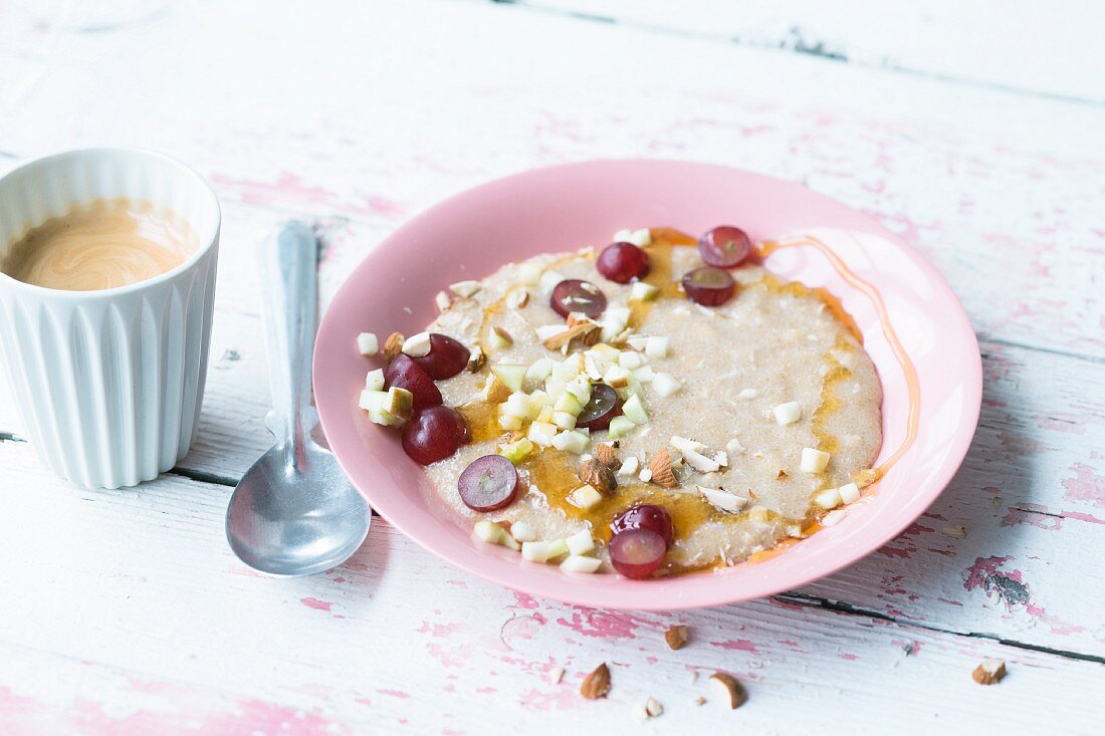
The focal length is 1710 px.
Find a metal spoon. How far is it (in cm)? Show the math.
Position in the image: (296, 468)
Edge pixels: (289, 222), (296, 573)
Apparent span = √((296 - 289)² + (573 - 222)²) = 351 px
Real span ≈ 11.3 cm
Depth = focal length × real span / apparent span = 1710 × 11.3 / 351 = 55.1 cm
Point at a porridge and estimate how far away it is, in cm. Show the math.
Position in the image: (637, 404)
Edge pixels: (363, 399), (880, 413)
Apparent span = √((880 - 363)² + (413 - 399)²) = 517 px
Real span ≈ 16.9 cm
Depth = focal length × real span / apparent span = 1710 × 16.9 / 517 = 55.9 cm
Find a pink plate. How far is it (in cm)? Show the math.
Position in the image: (590, 221)
Edge pixels: (319, 337), (976, 371)
Apparent span = √((976 - 319)² + (371 - 337)²) = 658 px
Real span ≈ 22.6 cm
Depth = focal length × real span / apparent span = 1710 × 22.6 / 658 = 58.7 cm
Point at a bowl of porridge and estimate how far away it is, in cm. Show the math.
Position in the image: (647, 383)
Edge pixels: (315, 377), (978, 394)
Apparent span = √((978 - 315)² + (394 - 377)²) = 663 px
Real span ≈ 21.9 cm
Depth = focal length × real span / apparent span = 1710 × 21.9 / 663 = 56.5 cm
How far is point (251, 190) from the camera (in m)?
0.68
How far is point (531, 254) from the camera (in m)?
0.63
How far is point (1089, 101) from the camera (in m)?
0.76
